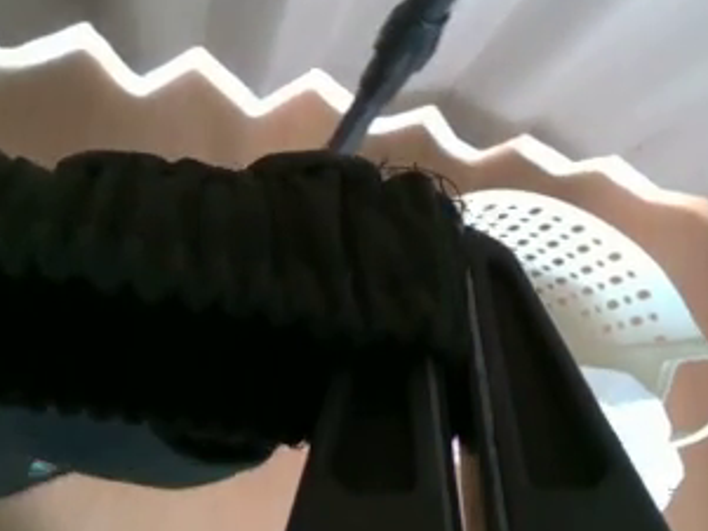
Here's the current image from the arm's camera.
The point at <570, 179> is how far from the camera?
=> about 1.44 metres
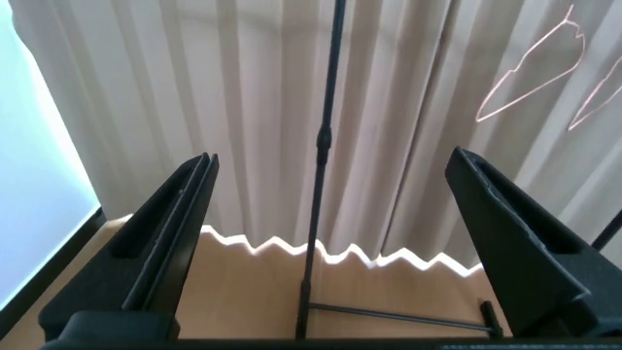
The point at <95, 233> is how far from the camera?
=> about 1.51 metres
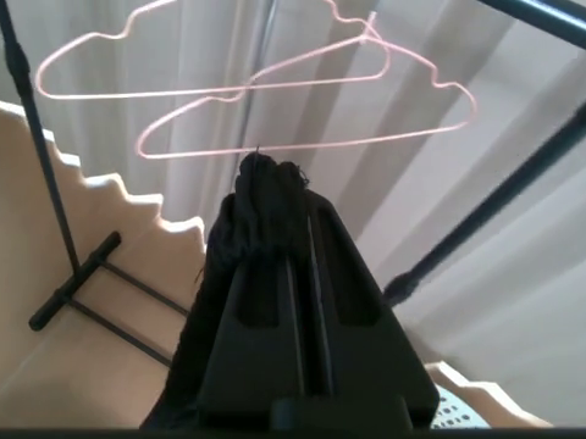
The point at <29, 367> is how far from the camera?
=> about 1.08 metres
